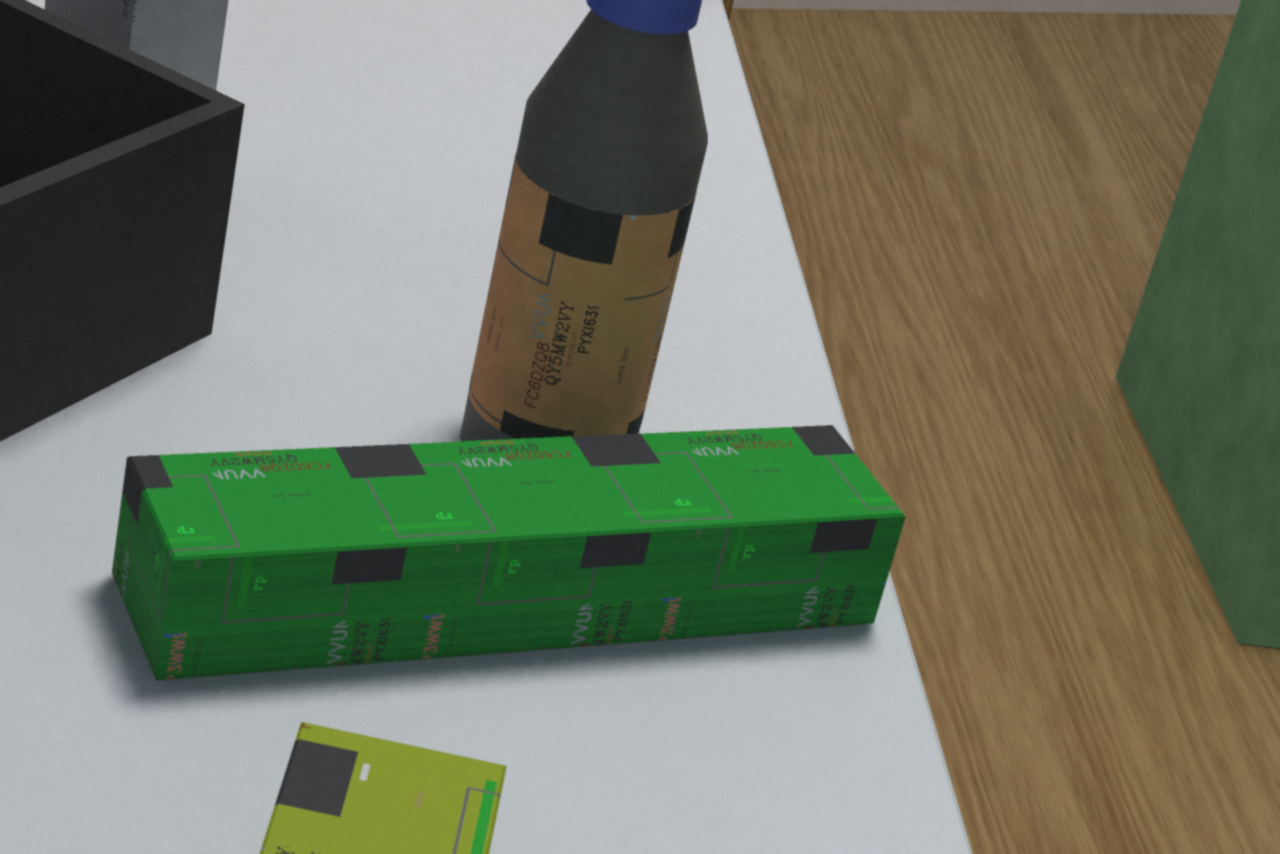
How far off is pixel <893, 798> from whoever took this picture? I need it in inches. Reply in plain English. Measured from the camera, pixel <893, 798> is 27.8 inches away.
How far is the box at <495, 546> away from pixel <637, 598>? I need it in inches. Reply in plain English. The direct distance between the box at <495, 546> and pixel <637, 598> works out to 1.9 inches.
Estimate the real-world distance between pixel <927, 635> and pixel <241, 819>. I need it in inches. Reply in plain English. The 3D distance between pixel <927, 635> and pixel <241, 819> comes to 73.7 inches.
In this image, which is closer: pixel <801, 436> or pixel <241, 819>? Reply in plain English. Pixel <801, 436> and pixel <241, 819> differ in depth, and the closer of them is pixel <241, 819>.
What's the camera's distance to pixel <504, 553>? I need it in inches. Reply in plain English. Looking through the camera, pixel <504, 553> is about 27.7 inches away.
what depth is pixel <637, 598> at
I need it in inches. Reply in plain English. Looking through the camera, pixel <637, 598> is about 28.8 inches away.
